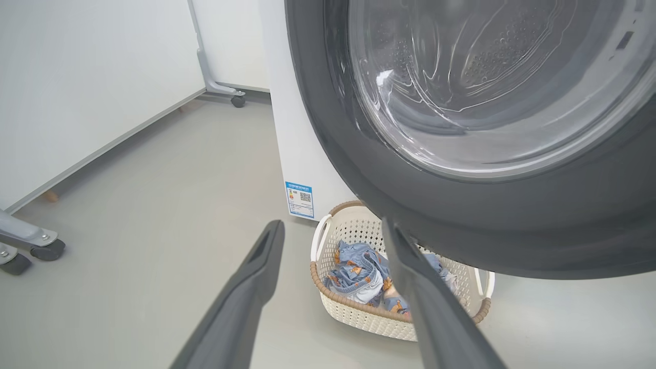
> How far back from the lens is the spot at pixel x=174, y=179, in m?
0.78
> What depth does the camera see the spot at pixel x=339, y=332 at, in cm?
47
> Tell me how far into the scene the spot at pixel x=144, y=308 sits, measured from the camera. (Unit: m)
0.49
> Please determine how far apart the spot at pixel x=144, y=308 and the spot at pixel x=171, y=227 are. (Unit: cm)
20
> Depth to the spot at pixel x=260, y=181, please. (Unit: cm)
78
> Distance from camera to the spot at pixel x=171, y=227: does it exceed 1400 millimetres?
No
